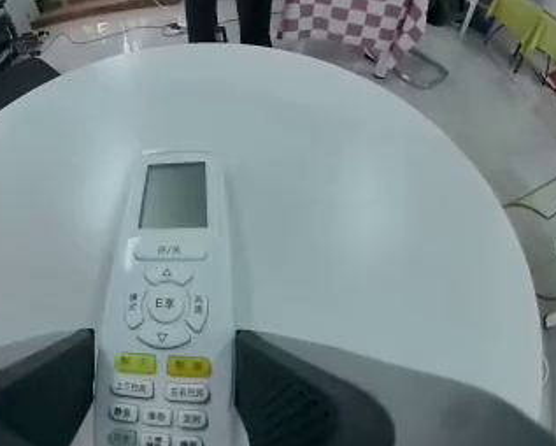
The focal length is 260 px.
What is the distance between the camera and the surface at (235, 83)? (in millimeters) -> 206 millimeters
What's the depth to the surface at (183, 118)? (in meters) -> 0.178 meters
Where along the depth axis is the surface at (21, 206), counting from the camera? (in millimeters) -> 116 millimeters
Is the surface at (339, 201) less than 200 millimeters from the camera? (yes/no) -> yes
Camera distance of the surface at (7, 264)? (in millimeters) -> 99 millimeters
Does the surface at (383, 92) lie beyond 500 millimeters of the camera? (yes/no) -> no
